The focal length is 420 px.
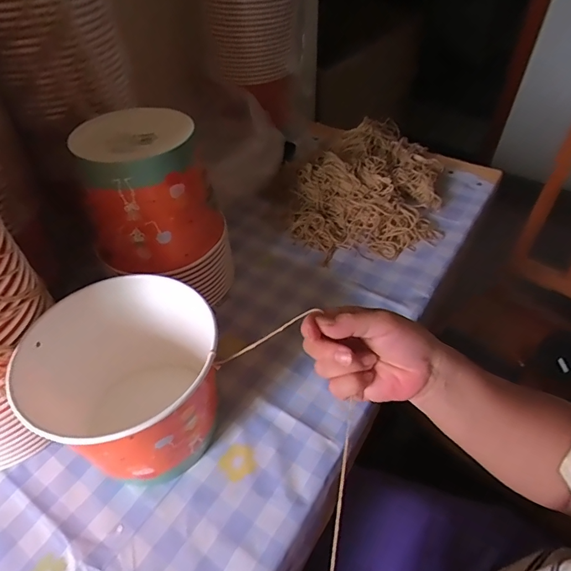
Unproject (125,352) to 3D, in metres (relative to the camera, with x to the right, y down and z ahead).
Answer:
(-0.166, 0.070, 0.431)

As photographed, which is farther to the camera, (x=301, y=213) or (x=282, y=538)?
(x=301, y=213)

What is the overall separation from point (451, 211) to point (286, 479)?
1.702 feet

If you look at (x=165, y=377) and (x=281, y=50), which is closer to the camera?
(x=165, y=377)

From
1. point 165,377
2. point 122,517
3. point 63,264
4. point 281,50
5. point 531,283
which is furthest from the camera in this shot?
point 531,283

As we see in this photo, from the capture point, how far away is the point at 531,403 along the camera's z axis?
38.4 centimetres

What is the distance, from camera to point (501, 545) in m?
0.45

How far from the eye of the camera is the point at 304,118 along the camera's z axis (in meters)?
0.85

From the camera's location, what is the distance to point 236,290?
56.4 centimetres

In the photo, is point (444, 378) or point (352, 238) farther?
point (352, 238)

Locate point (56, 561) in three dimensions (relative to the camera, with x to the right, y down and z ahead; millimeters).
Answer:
(-196, 236, 355)

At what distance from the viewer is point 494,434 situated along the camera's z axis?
360 millimetres

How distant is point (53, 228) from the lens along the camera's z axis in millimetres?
523

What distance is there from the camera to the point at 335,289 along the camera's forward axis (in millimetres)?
573

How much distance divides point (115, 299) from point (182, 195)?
13.0 cm

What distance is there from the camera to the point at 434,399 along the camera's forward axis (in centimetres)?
35.2

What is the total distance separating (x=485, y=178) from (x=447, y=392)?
0.63 meters

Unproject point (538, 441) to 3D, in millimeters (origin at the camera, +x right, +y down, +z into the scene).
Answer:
(220, 136, 362)

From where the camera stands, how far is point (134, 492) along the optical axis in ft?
1.29

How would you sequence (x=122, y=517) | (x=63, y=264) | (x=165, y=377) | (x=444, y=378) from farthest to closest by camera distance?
(x=63, y=264) → (x=165, y=377) → (x=122, y=517) → (x=444, y=378)

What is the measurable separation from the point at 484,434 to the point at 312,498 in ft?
0.54

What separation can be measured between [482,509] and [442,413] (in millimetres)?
234

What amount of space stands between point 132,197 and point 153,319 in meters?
0.13
